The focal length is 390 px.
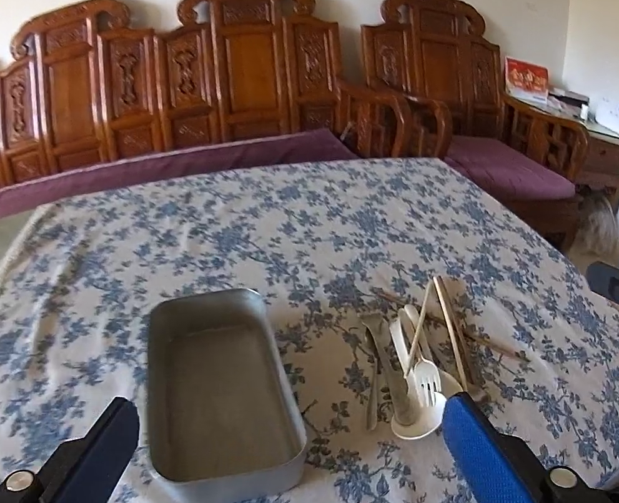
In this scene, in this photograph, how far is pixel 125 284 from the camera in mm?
495

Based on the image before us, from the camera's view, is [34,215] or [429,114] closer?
[34,215]

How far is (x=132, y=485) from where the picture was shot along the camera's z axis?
258 mm

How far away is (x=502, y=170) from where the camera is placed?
1183mm

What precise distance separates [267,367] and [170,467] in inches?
5.67

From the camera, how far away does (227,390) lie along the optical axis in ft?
1.166

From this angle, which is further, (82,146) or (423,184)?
(82,146)

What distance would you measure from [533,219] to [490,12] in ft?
3.599

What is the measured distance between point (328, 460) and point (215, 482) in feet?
0.359

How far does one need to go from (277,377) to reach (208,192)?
477 millimetres

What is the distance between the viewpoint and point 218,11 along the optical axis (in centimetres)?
123.3

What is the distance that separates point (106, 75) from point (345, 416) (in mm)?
1454

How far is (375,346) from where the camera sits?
1.349 feet

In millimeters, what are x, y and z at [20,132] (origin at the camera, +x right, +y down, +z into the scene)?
(-1150, -518, 1176)

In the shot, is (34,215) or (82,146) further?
(82,146)

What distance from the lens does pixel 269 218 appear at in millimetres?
654

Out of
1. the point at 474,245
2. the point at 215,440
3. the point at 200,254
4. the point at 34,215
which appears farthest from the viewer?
the point at 34,215

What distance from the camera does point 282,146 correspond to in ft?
4.247

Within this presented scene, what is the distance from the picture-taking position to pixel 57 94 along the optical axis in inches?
46.35

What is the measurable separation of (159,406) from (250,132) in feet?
4.136

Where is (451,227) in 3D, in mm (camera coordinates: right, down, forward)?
(252, -47, 648)

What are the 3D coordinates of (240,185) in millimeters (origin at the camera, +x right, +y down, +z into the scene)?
(-140, -136, 768)

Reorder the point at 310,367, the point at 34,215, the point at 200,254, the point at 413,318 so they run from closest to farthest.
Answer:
the point at 310,367 → the point at 413,318 → the point at 200,254 → the point at 34,215
